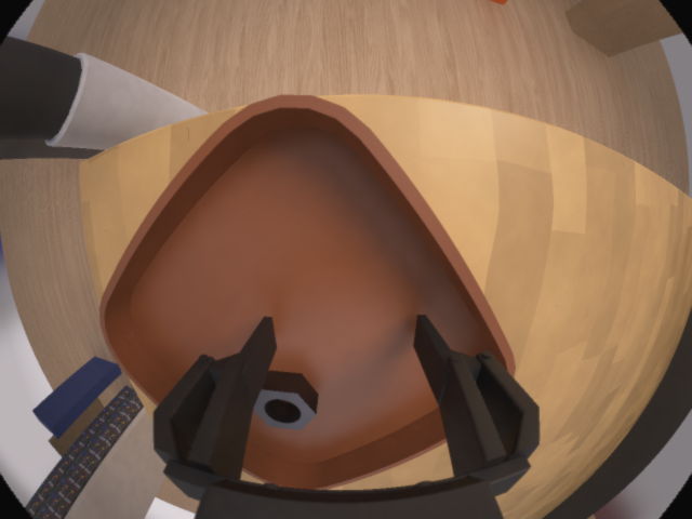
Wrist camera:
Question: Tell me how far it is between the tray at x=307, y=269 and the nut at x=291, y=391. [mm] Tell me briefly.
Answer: Straight line: 75 mm.

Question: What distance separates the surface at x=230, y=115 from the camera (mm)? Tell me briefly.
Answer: The depth is 118 mm.

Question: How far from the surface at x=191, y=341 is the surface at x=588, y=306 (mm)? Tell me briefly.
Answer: Somewhere around 331 mm.

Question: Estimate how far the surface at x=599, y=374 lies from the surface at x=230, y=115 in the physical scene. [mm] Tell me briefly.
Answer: Somewhere around 453 mm.

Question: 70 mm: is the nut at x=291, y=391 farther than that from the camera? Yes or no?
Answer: yes

